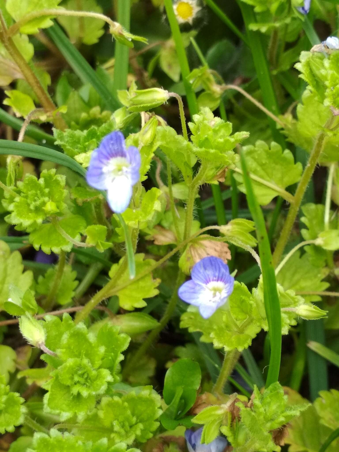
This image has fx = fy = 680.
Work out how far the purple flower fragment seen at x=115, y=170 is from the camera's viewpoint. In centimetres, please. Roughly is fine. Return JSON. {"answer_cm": 9}
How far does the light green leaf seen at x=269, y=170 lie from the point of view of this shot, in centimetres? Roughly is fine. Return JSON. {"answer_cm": 12}
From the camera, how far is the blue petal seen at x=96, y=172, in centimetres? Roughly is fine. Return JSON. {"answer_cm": 9}
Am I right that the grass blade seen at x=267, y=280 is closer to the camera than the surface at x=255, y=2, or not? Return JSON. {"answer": true}
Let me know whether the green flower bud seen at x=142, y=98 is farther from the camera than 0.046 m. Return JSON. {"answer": true}
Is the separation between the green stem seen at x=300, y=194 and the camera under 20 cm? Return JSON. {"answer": true}
